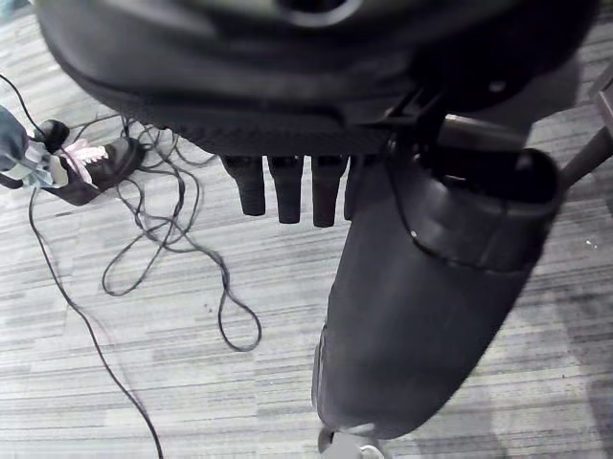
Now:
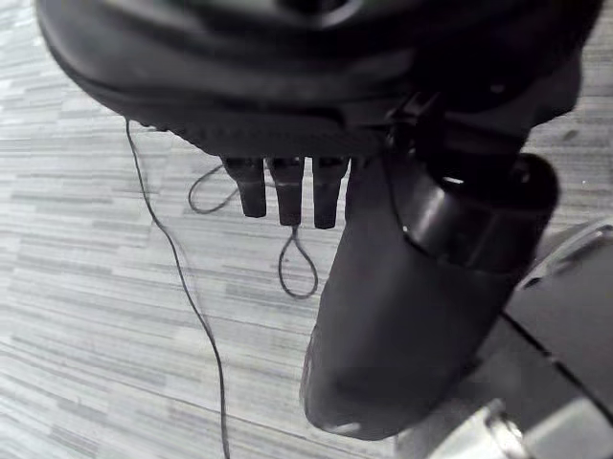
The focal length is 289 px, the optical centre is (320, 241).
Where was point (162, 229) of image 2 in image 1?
[78, 311]
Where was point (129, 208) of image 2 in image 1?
[42, 298]
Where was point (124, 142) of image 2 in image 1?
[30, 232]
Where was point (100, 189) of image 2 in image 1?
[10, 285]
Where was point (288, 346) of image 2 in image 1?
[225, 398]
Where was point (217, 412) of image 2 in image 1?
out of view
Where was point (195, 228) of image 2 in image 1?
[113, 300]
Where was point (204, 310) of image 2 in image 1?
[132, 385]
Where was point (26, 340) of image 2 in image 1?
out of view
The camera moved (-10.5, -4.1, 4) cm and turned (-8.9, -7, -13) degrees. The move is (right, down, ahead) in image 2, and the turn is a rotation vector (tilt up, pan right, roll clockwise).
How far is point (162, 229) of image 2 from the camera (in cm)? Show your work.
Match in image 1: (78, 311)
Lens distortion: small
Corrected for the turn = (78, 311) rotated by (8.9, 7, 13) degrees = (131, 215)
Disparity in x = 131 - 162 = -31 px
Pixels from centre = 131 - 320 = -189 px
Depth = (focal length * move right - pixels from centre * move ahead) / disparity = (289 * (-10.5) - (-189) * 4) / (-31) = (-3034.5 - (-756)) / (-31) = -2278.5 / (-31) = 73.5 cm
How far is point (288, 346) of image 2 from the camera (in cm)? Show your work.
Match in image 1: (225, 398)
Lens distortion: small
Corrected for the turn = (225, 398) rotated by (8.9, 7, 13) degrees = (242, 321)
Disparity in x = 242 - 288 = -46 px
Pixels from centre = 242 - 320 = -78 px
Depth = (focal length * move right - pixels from centre * move ahead) / disparity = (289 * (-10.5) - (-78) * 4) / (-46) = (-3034.5 - (-312)) / (-46) = -2722.5 / (-46) = 59.2 cm
